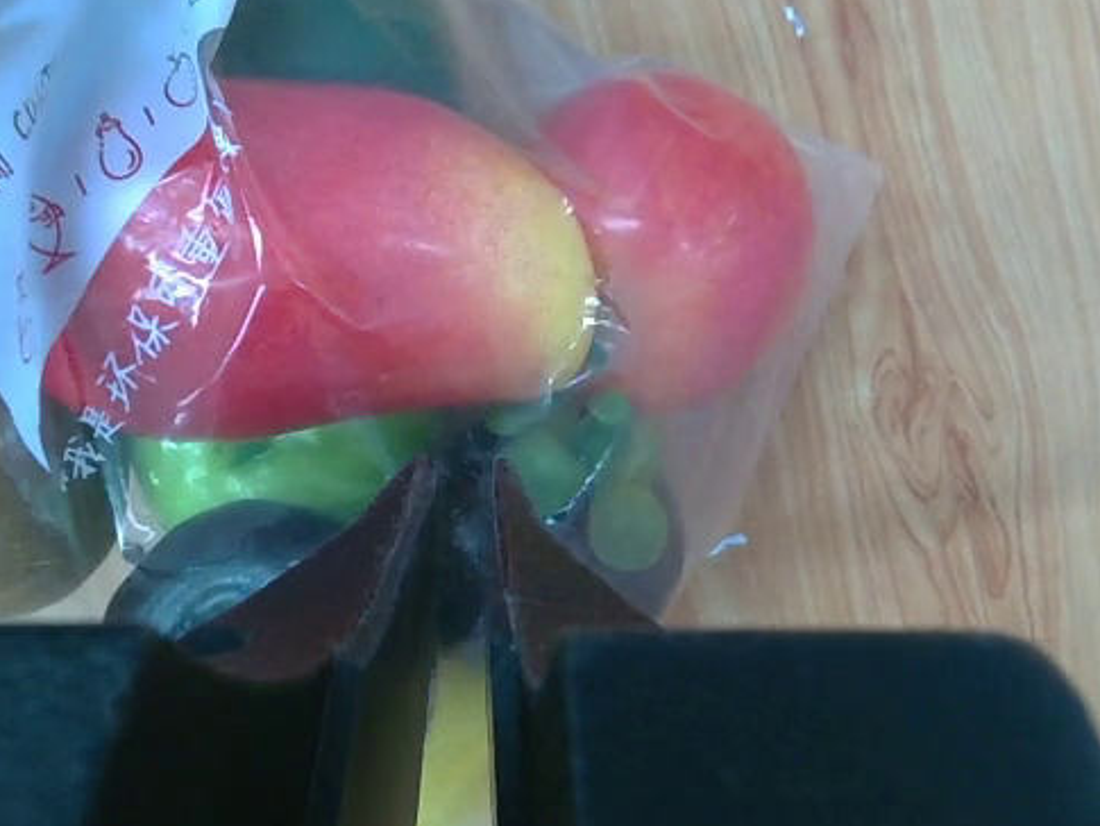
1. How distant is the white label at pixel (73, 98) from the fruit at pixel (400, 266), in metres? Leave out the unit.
0.054
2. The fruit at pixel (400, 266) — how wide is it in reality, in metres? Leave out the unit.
0.082
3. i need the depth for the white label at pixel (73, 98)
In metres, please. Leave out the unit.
0.129
